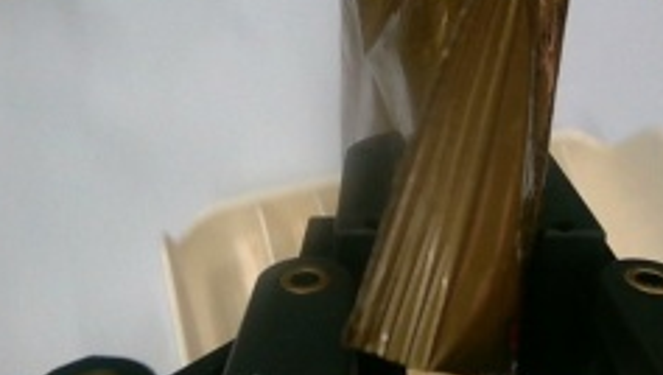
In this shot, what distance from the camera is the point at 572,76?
397 millimetres

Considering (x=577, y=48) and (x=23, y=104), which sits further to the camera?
(x=577, y=48)

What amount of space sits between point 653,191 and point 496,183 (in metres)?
0.261

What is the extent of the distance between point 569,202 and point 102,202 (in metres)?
0.274

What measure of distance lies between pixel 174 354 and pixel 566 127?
0.876ft

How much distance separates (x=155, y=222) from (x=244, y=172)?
52 millimetres

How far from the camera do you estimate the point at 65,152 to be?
32.1 centimetres

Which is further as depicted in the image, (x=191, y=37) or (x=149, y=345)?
(x=191, y=37)

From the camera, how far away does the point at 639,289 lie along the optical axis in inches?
2.72

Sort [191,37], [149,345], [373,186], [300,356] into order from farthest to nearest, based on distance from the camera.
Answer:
[191,37] > [149,345] > [373,186] > [300,356]

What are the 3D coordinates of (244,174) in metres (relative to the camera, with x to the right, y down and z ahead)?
(-0.046, -0.007, 0.332)

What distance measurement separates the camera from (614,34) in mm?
419

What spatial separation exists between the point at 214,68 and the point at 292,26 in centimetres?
5.6

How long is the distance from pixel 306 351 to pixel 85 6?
342 millimetres

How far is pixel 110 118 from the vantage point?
0.331 metres

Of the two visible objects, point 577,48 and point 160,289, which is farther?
point 577,48

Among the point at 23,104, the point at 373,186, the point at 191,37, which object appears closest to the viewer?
the point at 373,186

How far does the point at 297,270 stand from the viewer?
0.078m

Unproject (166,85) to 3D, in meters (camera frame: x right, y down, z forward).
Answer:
(-0.091, -0.057, 0.344)

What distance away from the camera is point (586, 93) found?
15.50 inches

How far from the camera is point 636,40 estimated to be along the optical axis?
420mm

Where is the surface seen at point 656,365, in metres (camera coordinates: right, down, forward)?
(0.032, 0.017, 0.057)

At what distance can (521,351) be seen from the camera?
0.258ft
